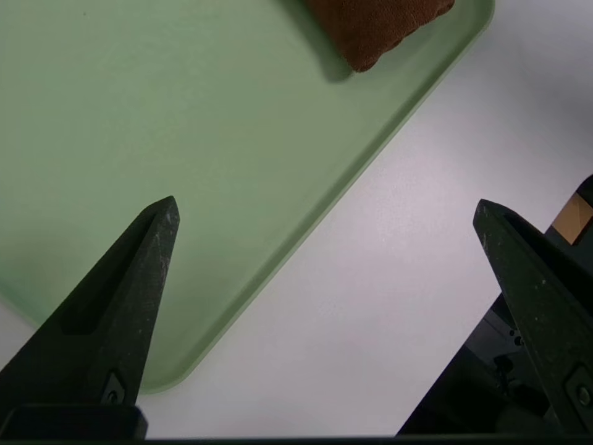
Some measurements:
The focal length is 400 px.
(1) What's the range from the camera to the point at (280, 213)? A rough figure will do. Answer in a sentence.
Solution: The camera is separated from the point at (280, 213) by 27 centimetres.
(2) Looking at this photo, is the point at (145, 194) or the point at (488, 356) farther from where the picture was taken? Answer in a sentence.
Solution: Between the point at (488, 356) and the point at (145, 194), the one that lies farther from the camera is the point at (488, 356).
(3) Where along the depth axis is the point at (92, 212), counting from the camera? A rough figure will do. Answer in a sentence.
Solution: Seen from the camera, the point at (92, 212) lies at a depth of 25 centimetres.
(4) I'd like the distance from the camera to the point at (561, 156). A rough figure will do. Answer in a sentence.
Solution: The z-distance from the camera to the point at (561, 156) is 31 centimetres.
